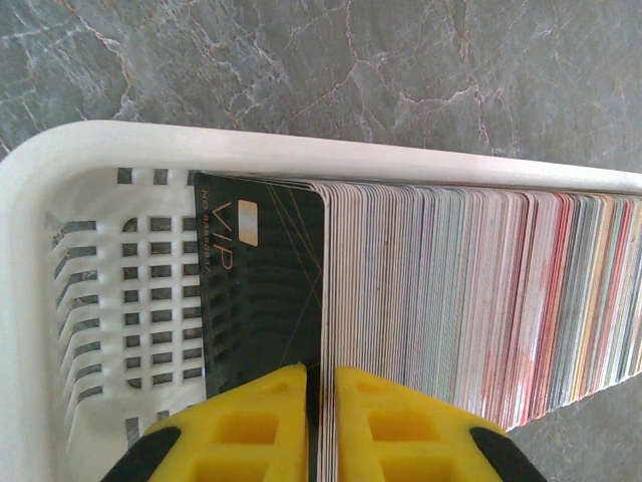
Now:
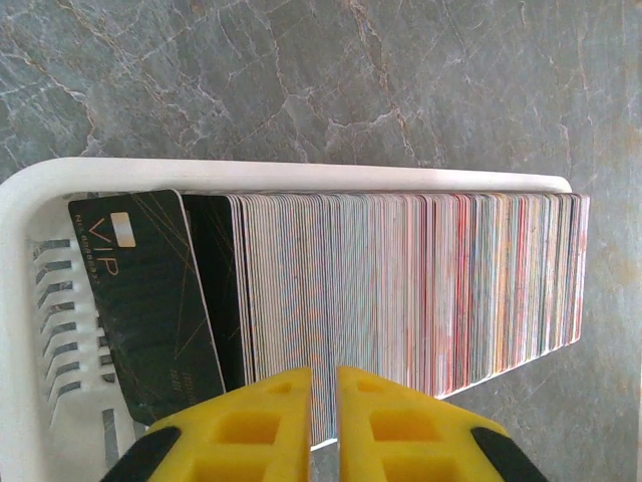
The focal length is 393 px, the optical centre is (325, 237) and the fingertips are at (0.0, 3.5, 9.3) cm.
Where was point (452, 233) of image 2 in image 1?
[550, 240]
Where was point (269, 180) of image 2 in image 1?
[348, 164]
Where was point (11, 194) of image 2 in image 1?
[31, 161]
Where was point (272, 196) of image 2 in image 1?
[359, 186]
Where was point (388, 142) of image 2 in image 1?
[462, 124]
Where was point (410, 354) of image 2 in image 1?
[489, 381]
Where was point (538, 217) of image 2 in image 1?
[639, 224]
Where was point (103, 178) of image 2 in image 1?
[150, 149]
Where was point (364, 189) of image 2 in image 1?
[452, 181]
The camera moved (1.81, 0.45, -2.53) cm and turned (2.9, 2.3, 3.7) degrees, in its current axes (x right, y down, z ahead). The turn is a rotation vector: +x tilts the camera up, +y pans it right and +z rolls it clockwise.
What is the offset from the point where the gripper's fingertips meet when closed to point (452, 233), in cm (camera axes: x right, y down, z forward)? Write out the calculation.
Same point in image 1: (550, 240)
Lens distortion: small
Without the rotation = (550, 240) rotated by (-2.9, -2.3, -3.7) degrees = (530, 246)
Disparity in x = 530 - 452 = 78 px
Pixels from centre = 530 - 325 = 205 px
Depth = (focal length * move right - pixels from centre * move ahead) / disparity = (393 * 1.81 - 205 * (-2.53)) / 78 = (711.33 - (-518.65)) / 78 = 1229.98 / 78 = 15.8 cm
Right of the camera = (x - centre x) * depth / focal length = (452 - 325) * 15.8 / 393 = 5.1 cm
Down from the camera = (y - centre y) * depth / focal length = (233 - 237) * 15.8 / 393 = -0.2 cm
From the fingertips = (right, down, depth) - fingertips = (5.1, -0.2, 15.8) - (0.0, 3.5, 9.3) = (5.1, -3.7, 6.5) cm
If I closed now, would that point be between the fingertips? no
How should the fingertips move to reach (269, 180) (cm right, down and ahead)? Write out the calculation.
Same point in image 1: (348, 164)
Lens distortion: small
Without the rotation = (348, 164) rotated by (-2.9, -2.3, -3.7) degrees = (328, 184)
Disparity in x = 328 - 269 = 59 px
Pixels from centre = 328 - 325 = 3 px
Depth = (focal length * move right - pixels from centre * move ahead) / disparity = (393 * 1.81 - 3 * (-2.53)) / 59 = (711.33 - (-7.59)) / 59 = 718.92 / 59 = 12.2 cm
Right of the camera = (x - centre x) * depth / focal length = (269 - 325) * 12.2 / 393 = -1.7 cm
Down from the camera = (y - centre y) * depth / focal length = (180 - 237) * 12.2 / 393 = -1.8 cm
From the fingertips = (right, down, depth) - fingertips = (-1.7, -1.8, 12.2) - (0.0, 3.5, 9.3) = (-1.7, -5.3, 2.9) cm
If I closed now, would that point be between the fingertips? no
